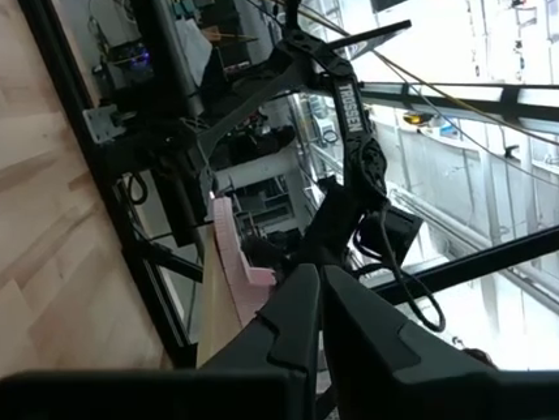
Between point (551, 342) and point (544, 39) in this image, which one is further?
point (551, 342)

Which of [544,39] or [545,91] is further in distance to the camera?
[544,39]

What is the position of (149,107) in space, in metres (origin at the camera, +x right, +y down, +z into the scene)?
(-0.285, -0.223, 0.920)

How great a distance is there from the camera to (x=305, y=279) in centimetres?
9.5

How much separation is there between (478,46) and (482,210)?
130.5 centimetres

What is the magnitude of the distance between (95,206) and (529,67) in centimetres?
279.1

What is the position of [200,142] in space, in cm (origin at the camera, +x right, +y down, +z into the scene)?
(-11.7, -9.9, 62.4)

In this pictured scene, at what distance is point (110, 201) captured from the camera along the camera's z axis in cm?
63.5

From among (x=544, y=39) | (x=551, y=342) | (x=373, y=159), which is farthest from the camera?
(x=551, y=342)

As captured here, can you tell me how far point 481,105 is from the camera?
2042mm

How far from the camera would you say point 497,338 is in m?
3.621

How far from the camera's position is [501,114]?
191.5cm

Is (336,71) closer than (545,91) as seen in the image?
Yes

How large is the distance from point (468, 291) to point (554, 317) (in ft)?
2.538

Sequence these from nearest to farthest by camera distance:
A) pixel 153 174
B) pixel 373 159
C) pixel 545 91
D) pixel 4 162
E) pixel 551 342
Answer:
pixel 4 162
pixel 373 159
pixel 153 174
pixel 545 91
pixel 551 342

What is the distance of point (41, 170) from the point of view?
1.560 feet

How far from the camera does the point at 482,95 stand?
2.030 meters

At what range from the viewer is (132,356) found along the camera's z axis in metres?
0.569

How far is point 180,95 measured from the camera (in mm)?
918

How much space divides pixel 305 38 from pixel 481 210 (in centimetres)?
322.7

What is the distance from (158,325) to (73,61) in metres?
0.425

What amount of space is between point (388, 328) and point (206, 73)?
1125 millimetres

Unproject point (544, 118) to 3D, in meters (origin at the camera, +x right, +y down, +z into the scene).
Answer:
(1.048, -0.364, 1.653)
